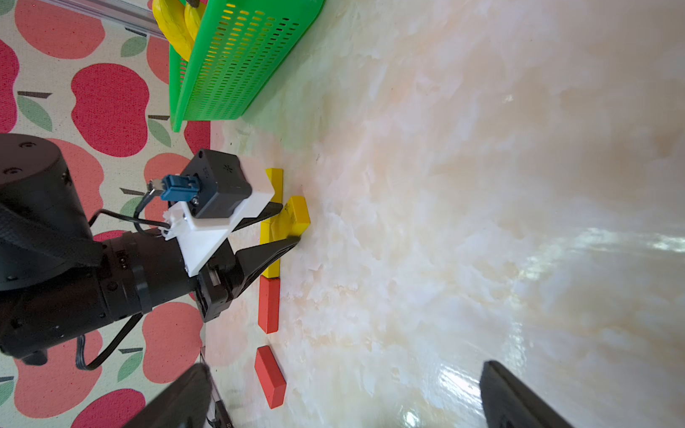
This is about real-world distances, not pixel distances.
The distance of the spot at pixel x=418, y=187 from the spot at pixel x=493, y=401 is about 4.4 in.
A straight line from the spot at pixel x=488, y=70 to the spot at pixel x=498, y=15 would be 0.9 in long.
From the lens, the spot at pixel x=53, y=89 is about 22.3 in away.
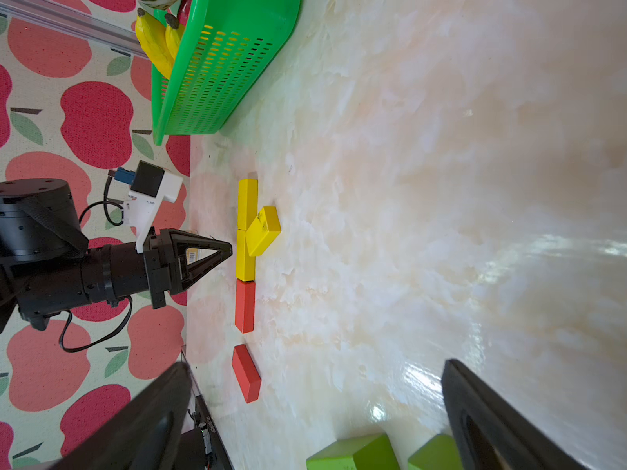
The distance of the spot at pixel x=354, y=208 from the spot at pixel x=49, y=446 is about 35.9 in.
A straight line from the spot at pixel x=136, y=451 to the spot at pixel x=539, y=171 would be 6.5 in long.
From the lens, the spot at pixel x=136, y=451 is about 2.8 in away.
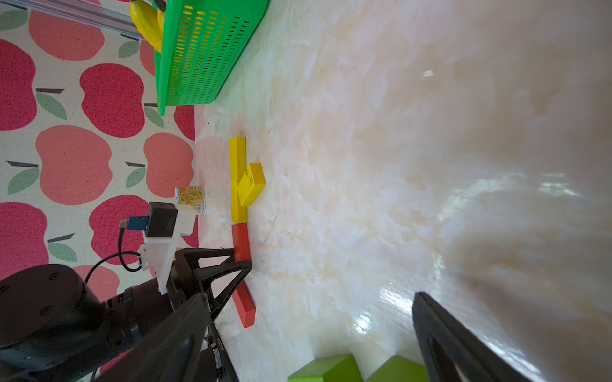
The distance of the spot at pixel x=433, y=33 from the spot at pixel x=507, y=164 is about 2.8 in.
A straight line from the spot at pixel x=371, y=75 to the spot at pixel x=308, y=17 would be 3.8 in long.
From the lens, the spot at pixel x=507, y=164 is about 3.5 in away.
